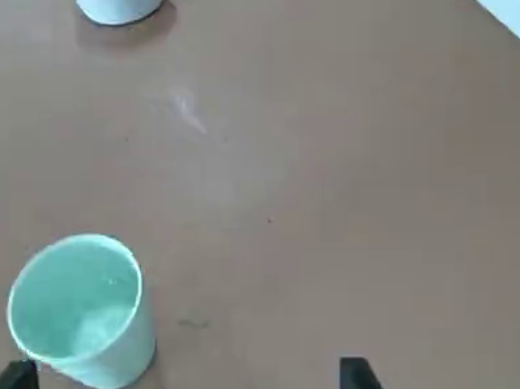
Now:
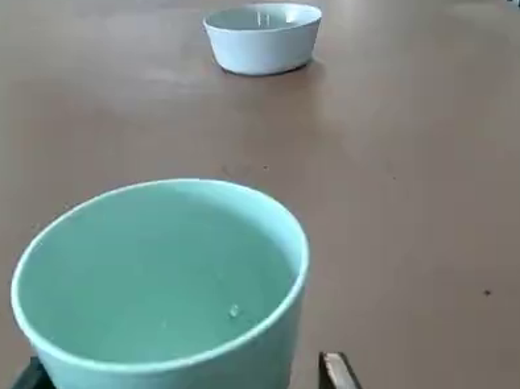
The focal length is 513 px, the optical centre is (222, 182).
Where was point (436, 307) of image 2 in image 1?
[239, 237]
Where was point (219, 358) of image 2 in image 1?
[109, 341]
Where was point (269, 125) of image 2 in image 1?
[135, 89]
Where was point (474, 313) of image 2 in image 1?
[259, 237]
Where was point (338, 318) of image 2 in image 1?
[186, 255]
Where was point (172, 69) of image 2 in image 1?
[44, 23]
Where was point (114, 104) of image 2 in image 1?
[4, 78]
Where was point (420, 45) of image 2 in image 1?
out of view
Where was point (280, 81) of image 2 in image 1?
[139, 30]
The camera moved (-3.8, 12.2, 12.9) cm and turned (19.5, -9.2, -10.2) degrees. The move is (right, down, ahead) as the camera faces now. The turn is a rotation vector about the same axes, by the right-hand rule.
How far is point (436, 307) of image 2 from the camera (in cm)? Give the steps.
Match in image 1: (239, 237)
Lens distortion: small
Without the rotation = (239, 237) rotated by (-19.5, 9.2, 10.2) degrees = (301, 441)
Parallax in x = 301 - 436 = -135 px
Pixels from centre = 301 - 222 = 79 px
Depth = (focal length * move right - pixels from centre * move ahead) / parallax = (513 * (-3.8) - 79 * 12.9) / (-135) = (-1949.4 - 1019.1) / (-135) = -2968.5 / (-135) = 22.0 cm
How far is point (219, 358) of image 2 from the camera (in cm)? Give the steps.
Match in image 1: (109, 341)
Lens distortion: small
Without the rotation = (109, 341) rotated by (-19.5, 9.2, 10.2) degrees = (134, 535)
Parallax in y = 535 - 358 = 177 px
Pixels from centre = 535 - 182 = 353 px
Depth = (focal length * move down - pixels from centre * move ahead) / parallax = (513 * 12.2 - 353 * 12.9) / 177 = (6258.6 - 4553.7) / 177 = 1704.9 / 177 = 9.6 cm
